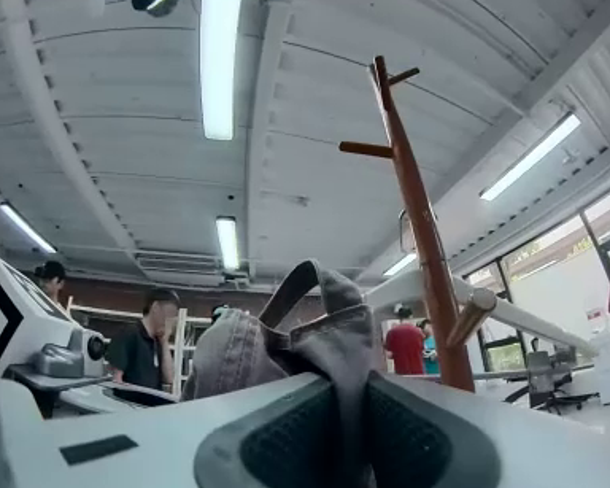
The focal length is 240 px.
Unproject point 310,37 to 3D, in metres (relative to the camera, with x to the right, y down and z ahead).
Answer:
(-0.027, -1.349, 1.317)

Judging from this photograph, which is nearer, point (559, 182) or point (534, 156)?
point (534, 156)

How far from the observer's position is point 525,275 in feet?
8.982

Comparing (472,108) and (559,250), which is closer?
(472,108)

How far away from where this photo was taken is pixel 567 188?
200.3 centimetres

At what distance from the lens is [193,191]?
2.726 metres

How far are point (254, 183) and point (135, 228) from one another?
228.4 cm

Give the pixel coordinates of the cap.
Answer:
(312, 326)

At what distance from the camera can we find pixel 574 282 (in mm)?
1931

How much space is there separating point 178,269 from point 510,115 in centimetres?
494.8

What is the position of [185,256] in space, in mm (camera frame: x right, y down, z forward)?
(-1966, 194, 3870)

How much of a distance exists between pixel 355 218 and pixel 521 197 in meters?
2.446

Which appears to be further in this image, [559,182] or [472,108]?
[559,182]

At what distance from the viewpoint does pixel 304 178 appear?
2.518m

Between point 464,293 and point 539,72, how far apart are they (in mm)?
2371

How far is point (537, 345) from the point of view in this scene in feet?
6.972

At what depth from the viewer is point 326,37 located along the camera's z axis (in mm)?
1306

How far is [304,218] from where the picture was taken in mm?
3163
